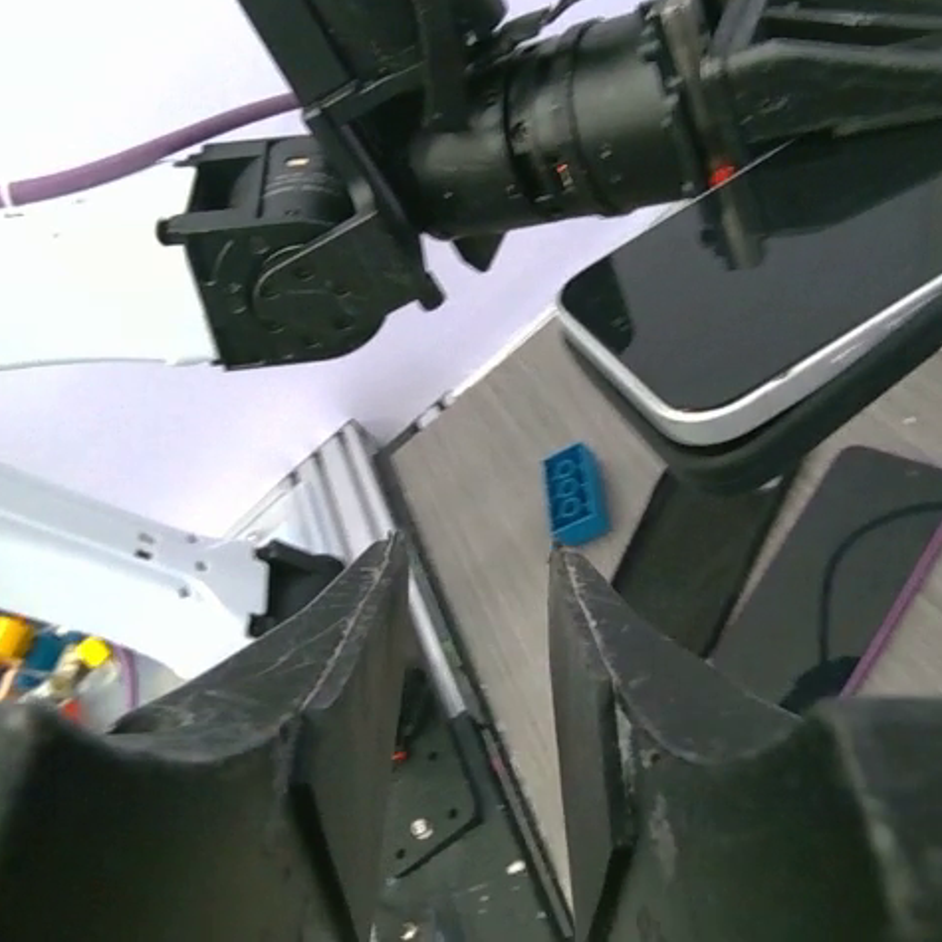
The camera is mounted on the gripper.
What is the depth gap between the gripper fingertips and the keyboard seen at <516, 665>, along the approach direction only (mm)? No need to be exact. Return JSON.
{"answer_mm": null}
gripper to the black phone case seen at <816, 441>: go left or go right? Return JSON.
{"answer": "right"}
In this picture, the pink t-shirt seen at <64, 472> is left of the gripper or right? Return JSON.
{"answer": null}
